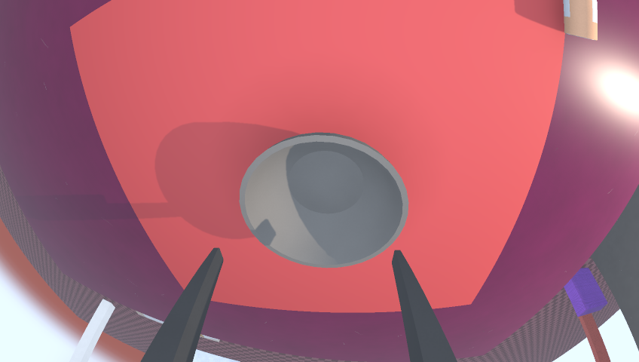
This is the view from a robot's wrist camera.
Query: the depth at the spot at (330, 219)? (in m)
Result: 0.167 meters.
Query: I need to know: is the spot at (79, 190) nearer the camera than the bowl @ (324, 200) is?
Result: No.
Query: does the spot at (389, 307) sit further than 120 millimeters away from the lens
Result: Yes.
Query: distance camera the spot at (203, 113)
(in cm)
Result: 14.0 centimeters.
